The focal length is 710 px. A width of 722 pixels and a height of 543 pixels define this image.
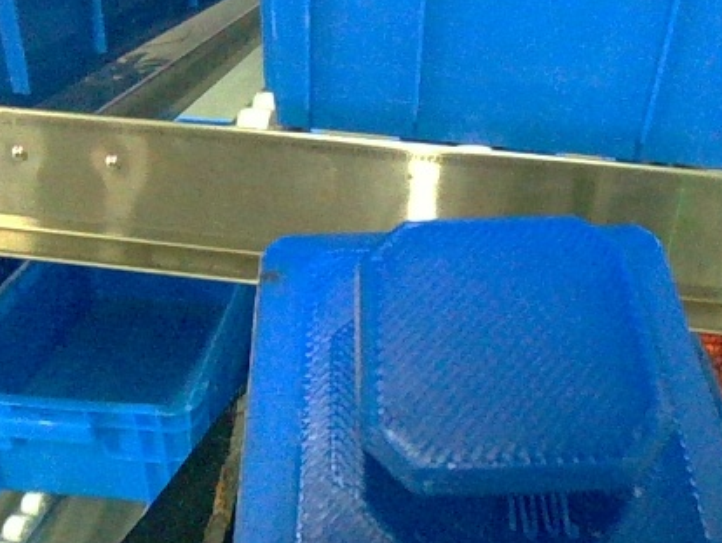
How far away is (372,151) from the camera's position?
0.363 m

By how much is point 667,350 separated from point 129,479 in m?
0.837

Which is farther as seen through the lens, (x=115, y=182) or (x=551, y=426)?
(x=115, y=182)

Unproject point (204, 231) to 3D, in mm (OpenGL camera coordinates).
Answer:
(-90, 23, -409)

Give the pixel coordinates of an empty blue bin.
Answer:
(81,383)

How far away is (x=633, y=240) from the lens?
0.242 feet

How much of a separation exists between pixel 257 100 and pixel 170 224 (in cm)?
9.9

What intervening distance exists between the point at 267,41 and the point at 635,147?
0.724ft

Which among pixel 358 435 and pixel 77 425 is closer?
pixel 358 435

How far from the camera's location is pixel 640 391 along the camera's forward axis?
6.3 centimetres

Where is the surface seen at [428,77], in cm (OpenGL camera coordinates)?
(3.8, 11.0, -39.2)

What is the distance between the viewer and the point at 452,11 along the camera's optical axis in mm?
370

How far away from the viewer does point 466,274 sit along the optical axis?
0.226ft

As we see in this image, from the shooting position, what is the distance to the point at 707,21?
13.94 inches

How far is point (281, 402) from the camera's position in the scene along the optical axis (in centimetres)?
6.9

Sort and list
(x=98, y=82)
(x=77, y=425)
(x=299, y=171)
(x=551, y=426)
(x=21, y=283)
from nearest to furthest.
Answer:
(x=551, y=426)
(x=299, y=171)
(x=98, y=82)
(x=77, y=425)
(x=21, y=283)

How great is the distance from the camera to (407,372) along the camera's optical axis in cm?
6.3
